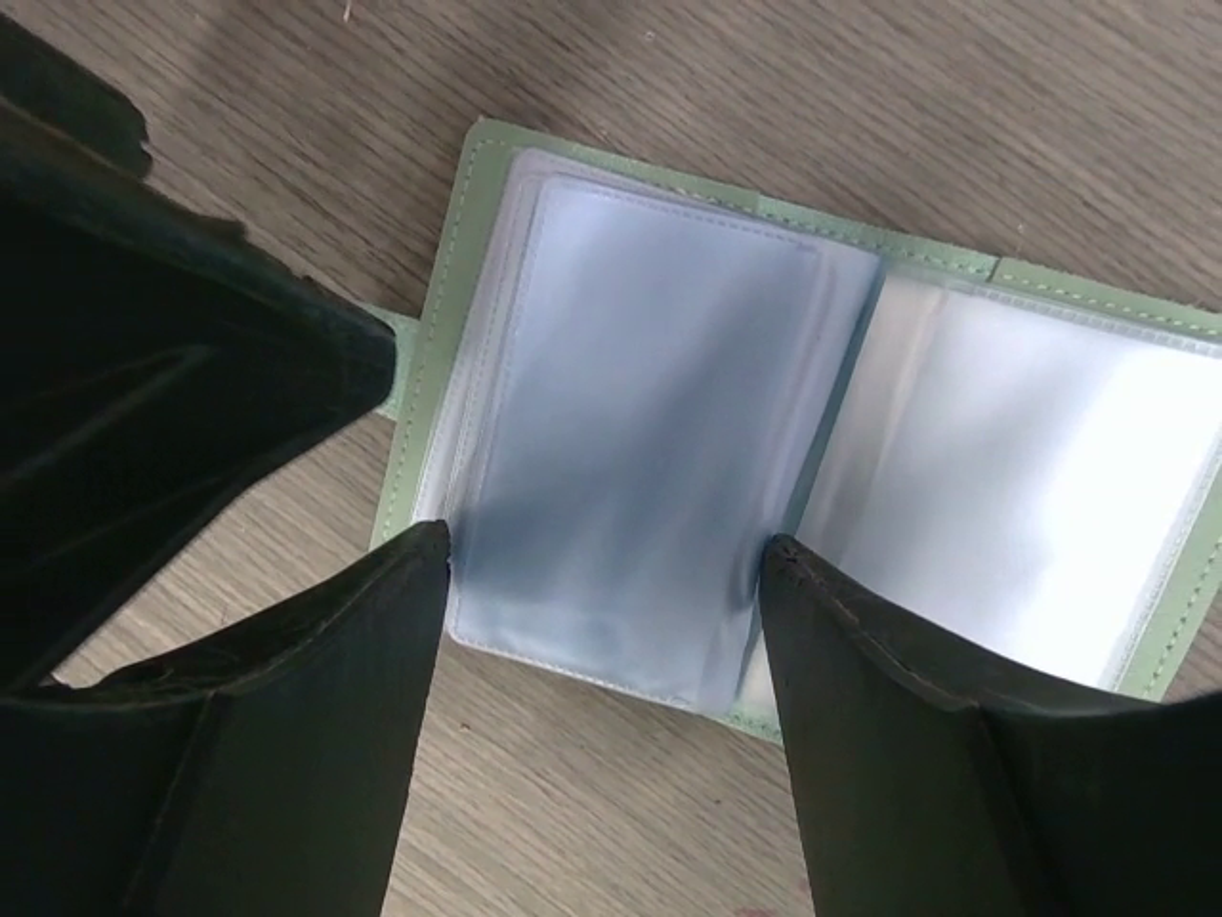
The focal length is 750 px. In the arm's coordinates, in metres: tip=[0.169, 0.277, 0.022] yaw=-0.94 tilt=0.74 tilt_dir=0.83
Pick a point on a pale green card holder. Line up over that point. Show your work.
Pale green card holder: at (430, 342)
Where the gripper would land: (599, 548)
Offset right in the picture ≈ -0.036 m
Offset up in the picture ≈ 0.040 m
Picture right, in the arm's axes = (cos(yaw), sin(yaw)) = (cos(-0.94), sin(-0.94)) = (0.590, -0.808)
Picture up, in the arm's axes = (-sin(yaw), cos(yaw)) = (0.808, 0.590)
Move = offset right × picture right + offset up × picture up = -0.036 × (0.590, -0.808) + 0.040 × (0.808, 0.590) = (0.011, 0.053) m
Goal = tip + move = (0.169, 0.277) + (0.011, 0.053) = (0.180, 0.330) m
Distance to move = √(0.011² + 0.053²) = 0.054 m
Lined up to begin with (within 0.02 m)? 0.054 ≥ 0.02, so no
